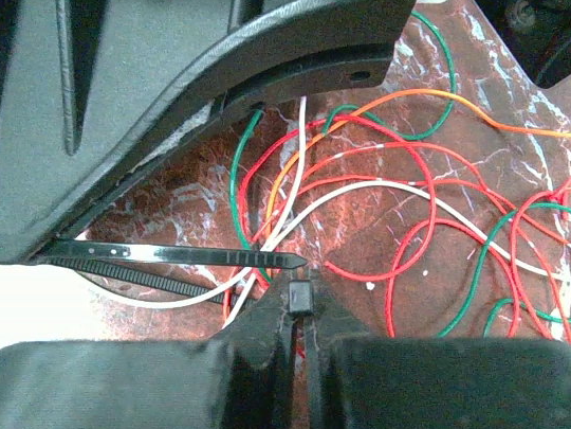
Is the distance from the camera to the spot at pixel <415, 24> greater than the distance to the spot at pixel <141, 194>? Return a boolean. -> True
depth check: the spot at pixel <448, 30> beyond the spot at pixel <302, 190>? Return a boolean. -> True
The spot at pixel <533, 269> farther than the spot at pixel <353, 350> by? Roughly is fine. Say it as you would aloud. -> Fourteen centimetres
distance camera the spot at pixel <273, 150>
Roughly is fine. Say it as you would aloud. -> Sixteen centimetres
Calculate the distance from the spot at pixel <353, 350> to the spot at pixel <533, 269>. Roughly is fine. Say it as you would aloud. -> Eighteen centimetres
